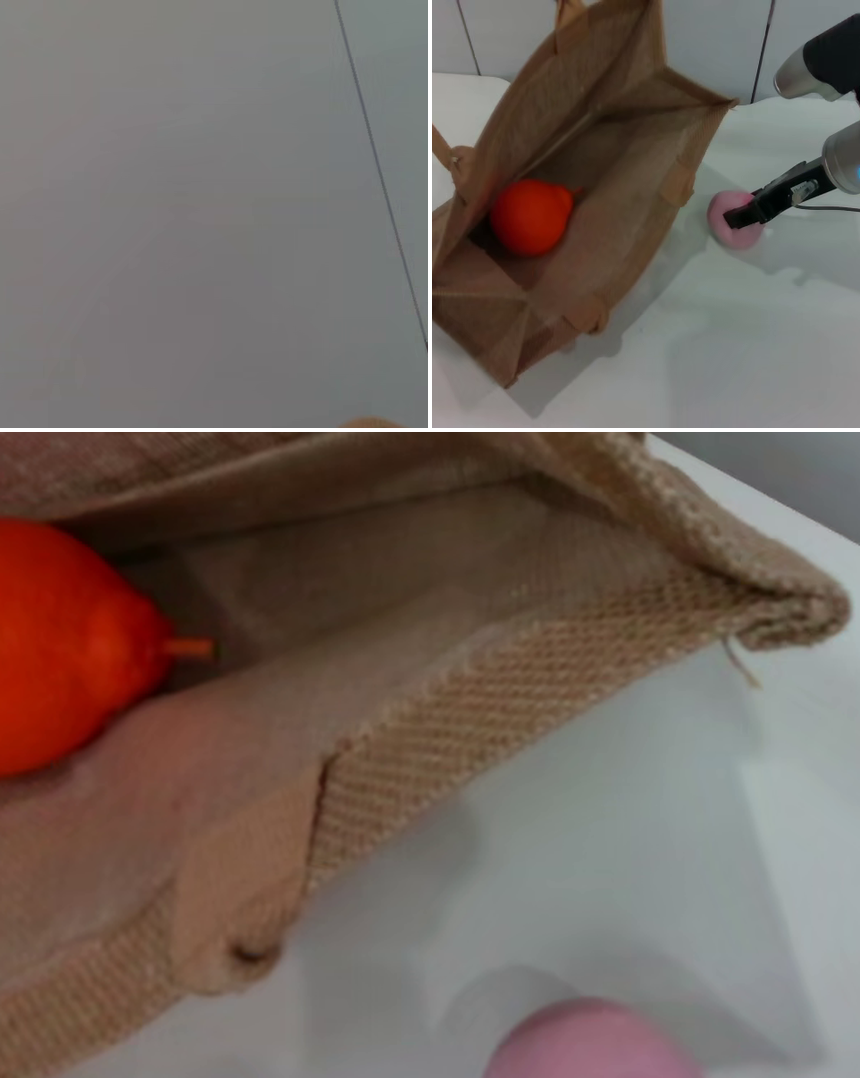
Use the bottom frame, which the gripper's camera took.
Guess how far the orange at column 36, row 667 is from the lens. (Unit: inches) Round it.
Its depth is about 10 inches.
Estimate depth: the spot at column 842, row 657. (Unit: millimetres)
I'd say 287 millimetres.
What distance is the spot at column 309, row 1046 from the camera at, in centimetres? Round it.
It's 24 centimetres away.
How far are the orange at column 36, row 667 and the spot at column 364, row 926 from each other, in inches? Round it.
Roughly 5 inches.
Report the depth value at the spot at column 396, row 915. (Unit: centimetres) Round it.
Roughly 25 centimetres.
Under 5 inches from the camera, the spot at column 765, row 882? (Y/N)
N
